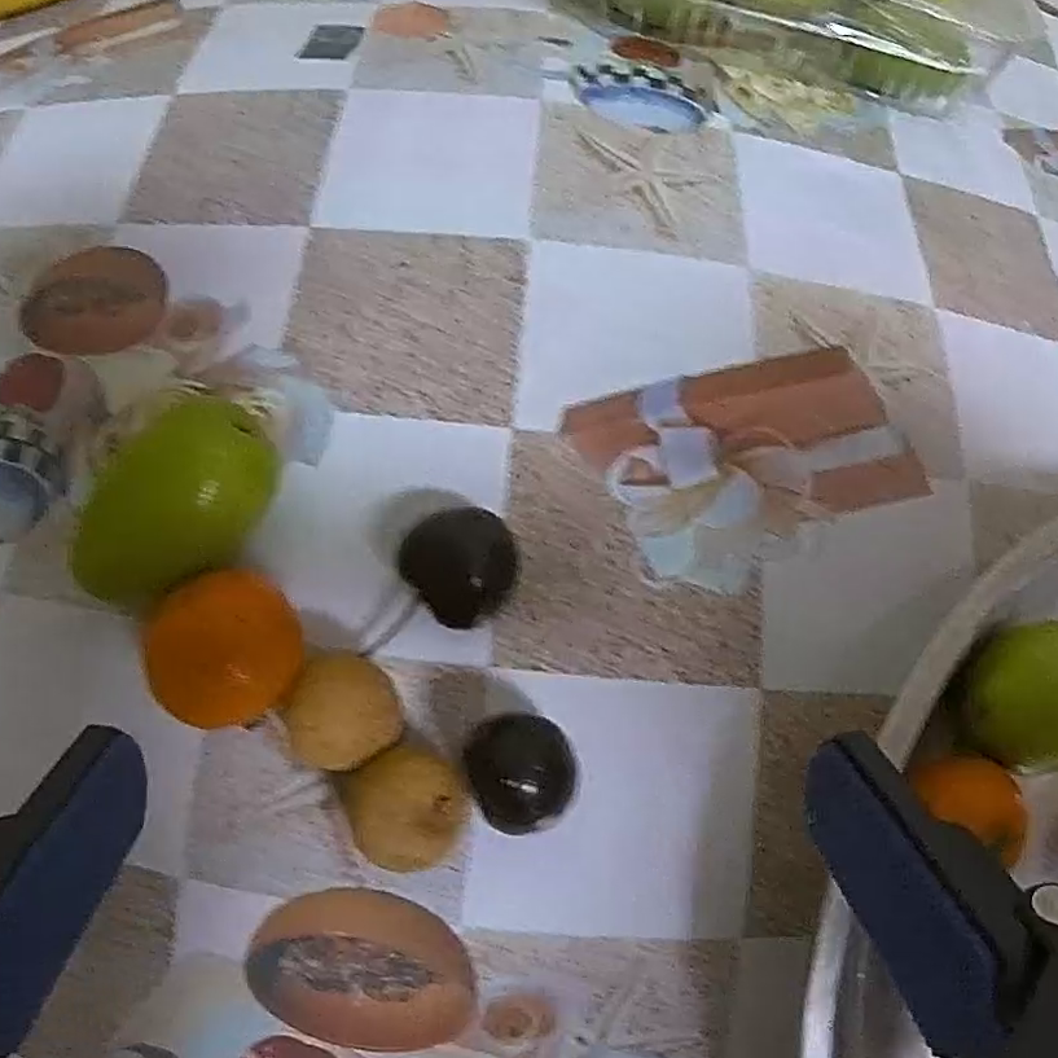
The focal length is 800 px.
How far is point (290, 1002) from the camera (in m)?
0.154
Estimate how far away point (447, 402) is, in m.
0.207
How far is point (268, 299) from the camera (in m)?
0.220
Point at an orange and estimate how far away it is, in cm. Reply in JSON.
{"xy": [220, 636], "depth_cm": 15.6}
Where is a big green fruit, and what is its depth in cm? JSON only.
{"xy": [184, 490], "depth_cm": 16.6}
